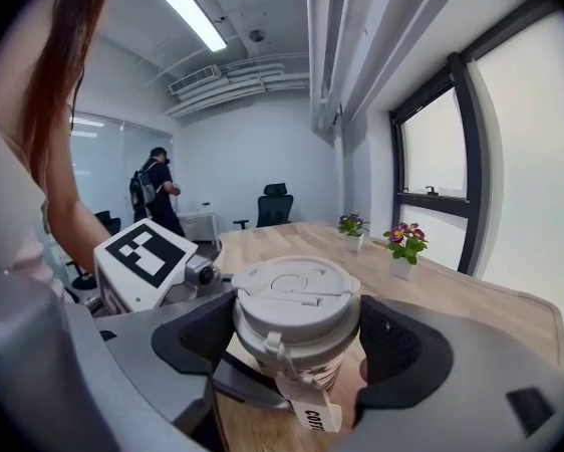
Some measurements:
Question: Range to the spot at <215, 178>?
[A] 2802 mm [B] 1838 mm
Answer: A

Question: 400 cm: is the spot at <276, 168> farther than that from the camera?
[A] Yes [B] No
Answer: B

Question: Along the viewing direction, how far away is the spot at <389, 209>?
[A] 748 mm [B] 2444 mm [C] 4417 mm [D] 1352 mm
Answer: D

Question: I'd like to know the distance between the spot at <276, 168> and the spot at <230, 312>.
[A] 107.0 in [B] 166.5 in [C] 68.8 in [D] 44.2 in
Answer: A

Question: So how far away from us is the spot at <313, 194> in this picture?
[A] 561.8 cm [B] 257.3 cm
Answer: B

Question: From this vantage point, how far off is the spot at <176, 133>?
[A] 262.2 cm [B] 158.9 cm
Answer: A

